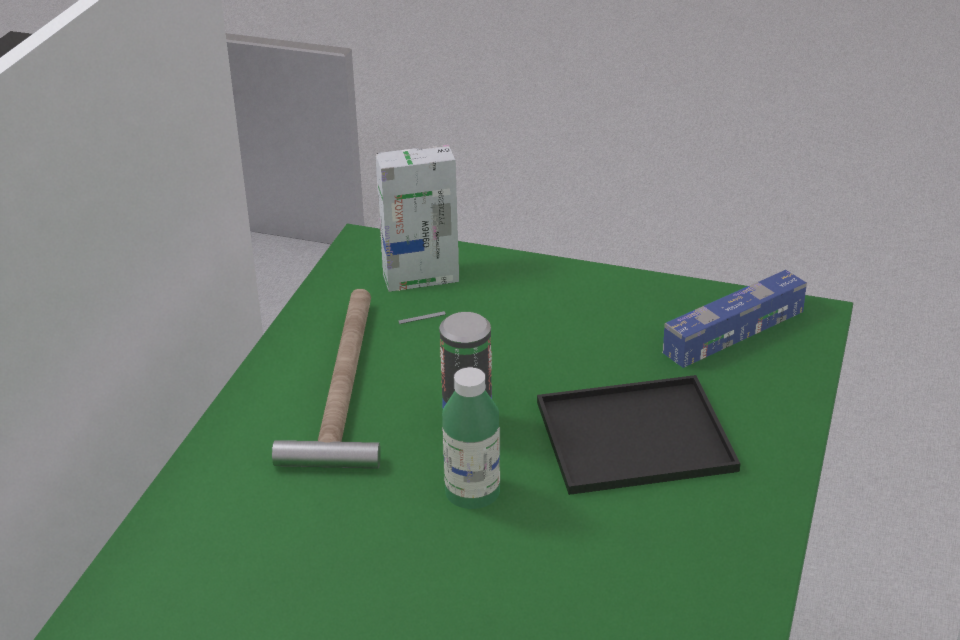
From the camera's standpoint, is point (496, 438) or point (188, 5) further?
point (188, 5)

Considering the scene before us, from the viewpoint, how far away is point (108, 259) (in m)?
1.652

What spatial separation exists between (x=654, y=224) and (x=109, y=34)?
2064 millimetres

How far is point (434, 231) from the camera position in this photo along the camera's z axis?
1.761 meters

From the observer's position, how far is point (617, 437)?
155.5 centimetres

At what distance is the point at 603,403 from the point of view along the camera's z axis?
160.3cm

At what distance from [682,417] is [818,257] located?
73.28 inches

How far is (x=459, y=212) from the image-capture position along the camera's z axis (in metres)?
3.530

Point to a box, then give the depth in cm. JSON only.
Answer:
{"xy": [733, 318], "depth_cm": 166.9}

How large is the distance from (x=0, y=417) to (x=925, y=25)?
140.28 inches

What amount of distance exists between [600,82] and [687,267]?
0.971 metres

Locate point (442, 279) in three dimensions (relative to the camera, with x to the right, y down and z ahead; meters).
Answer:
(-0.046, -0.050, 1.803)

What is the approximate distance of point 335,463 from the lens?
151.3 cm

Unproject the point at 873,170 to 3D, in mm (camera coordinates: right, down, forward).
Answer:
(991, -376, 3666)

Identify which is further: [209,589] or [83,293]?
[83,293]

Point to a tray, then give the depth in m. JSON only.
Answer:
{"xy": [635, 434], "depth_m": 1.558}

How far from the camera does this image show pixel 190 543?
143.6 centimetres

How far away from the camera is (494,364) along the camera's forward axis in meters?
1.670

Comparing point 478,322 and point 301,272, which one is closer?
point 478,322
